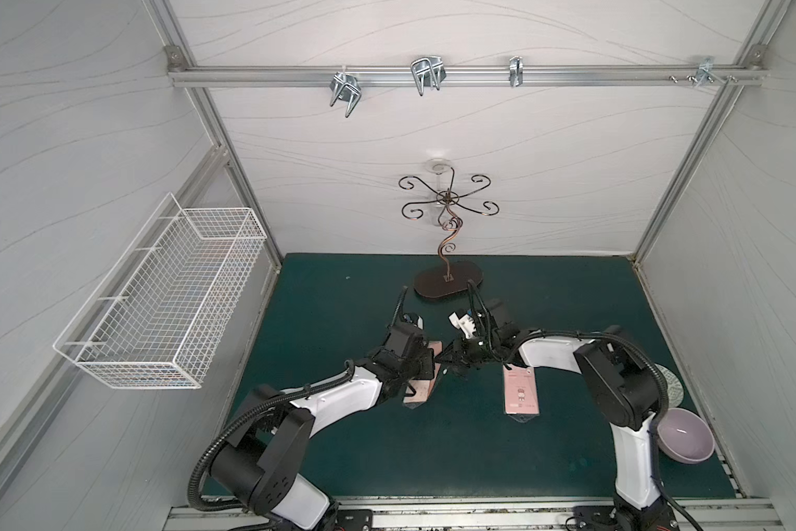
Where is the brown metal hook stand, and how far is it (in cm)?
(443, 281), 115.9 cm
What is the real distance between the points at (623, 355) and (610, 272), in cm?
69.1
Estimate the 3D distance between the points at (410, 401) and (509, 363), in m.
0.273
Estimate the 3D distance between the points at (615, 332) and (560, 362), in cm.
10.4
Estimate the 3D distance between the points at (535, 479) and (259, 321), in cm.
87.7
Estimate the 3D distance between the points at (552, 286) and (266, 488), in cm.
95.0
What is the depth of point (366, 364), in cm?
67.5
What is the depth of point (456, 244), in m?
1.063
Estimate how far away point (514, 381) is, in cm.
95.6
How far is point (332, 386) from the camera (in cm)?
56.0
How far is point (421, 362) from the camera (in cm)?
82.3
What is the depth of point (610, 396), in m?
0.543
